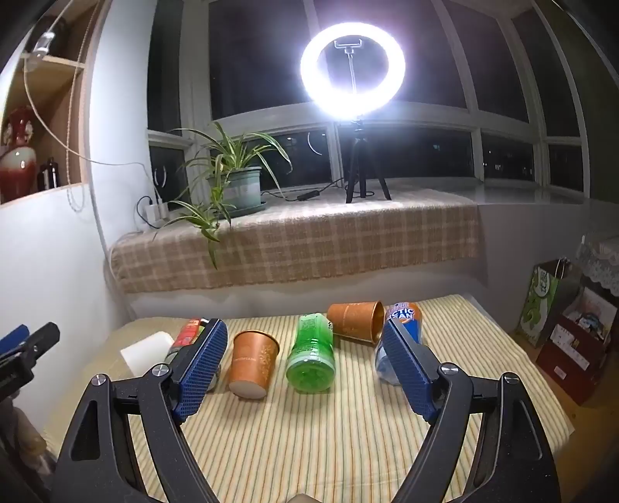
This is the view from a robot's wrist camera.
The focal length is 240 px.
[request] Point column 415, row 168 is how far from the camera? Roughly is fine. Reply in plain English.
[reply] I'd estimate 114 centimeters.
[request] Point column 376, row 261 is how far from the camera? Roughly is fine. Reply in plain English.
[reply] I'd estimate 48 centimeters.
[request] Point column 100, row 274 is how far from the camera? Roughly is fine. Reply in plain English.
[reply] I'd estimate 46 centimeters.
[request] Point column 382, row 89 is how far from the camera? Roughly is fine. Reply in plain English.
[reply] I'd estimate 42 centimeters.
[request] Point column 332, row 420 is how far from the camera? Roughly is fine. Reply in plain English.
[reply] I'd estimate 24 centimeters.
[request] Point column 407, row 346 is how far from the camera? Roughly is fine. Reply in plain English.
[reply] I'd estimate 9 centimeters.
[request] Tell me how far into the scene point column 359, row 163 sits, measured from the camera. Roughly is fine. Reply in plain English.
[reply] It's about 51 centimeters away.
[request] Between point column 382, row 89 and point column 376, row 261, what's the distance? Roughly is fine. Reply in plain English.
[reply] Just about 39 centimeters.
